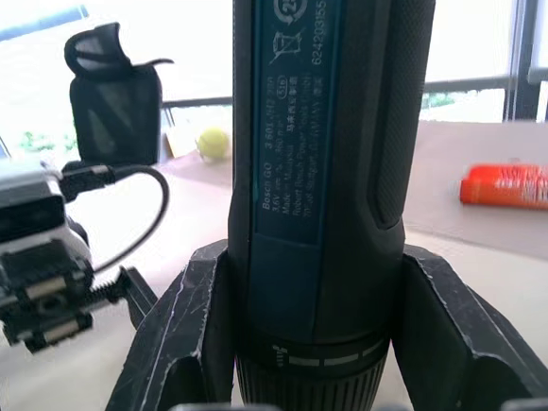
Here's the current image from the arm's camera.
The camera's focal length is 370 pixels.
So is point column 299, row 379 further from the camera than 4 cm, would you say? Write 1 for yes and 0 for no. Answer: 1
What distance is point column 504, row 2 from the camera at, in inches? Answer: 29.5 in.
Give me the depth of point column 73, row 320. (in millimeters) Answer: Approximately 223 mm.
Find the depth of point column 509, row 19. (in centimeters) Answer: That's 75.5 cm.
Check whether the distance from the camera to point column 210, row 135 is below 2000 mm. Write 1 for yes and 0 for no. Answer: 1
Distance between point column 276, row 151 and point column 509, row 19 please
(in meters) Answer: My estimate is 0.929 m.
